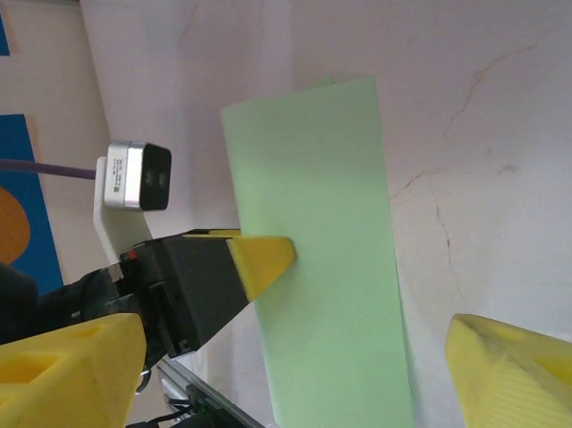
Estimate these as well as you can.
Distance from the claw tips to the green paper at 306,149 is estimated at 159 mm.
